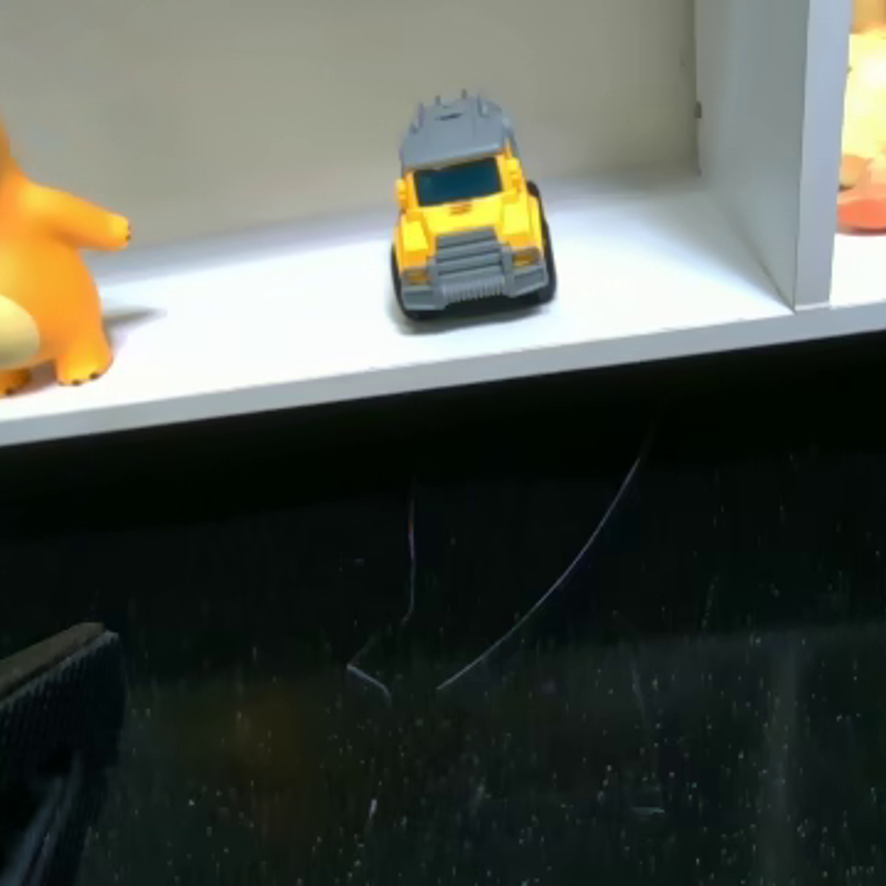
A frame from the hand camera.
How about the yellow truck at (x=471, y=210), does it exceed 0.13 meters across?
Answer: No.
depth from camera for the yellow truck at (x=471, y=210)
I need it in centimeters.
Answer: Depth: 30.7 centimeters.
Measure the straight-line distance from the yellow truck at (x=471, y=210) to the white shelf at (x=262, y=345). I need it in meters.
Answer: 0.105 meters
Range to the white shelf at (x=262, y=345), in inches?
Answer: Looks like 13.3 inches.
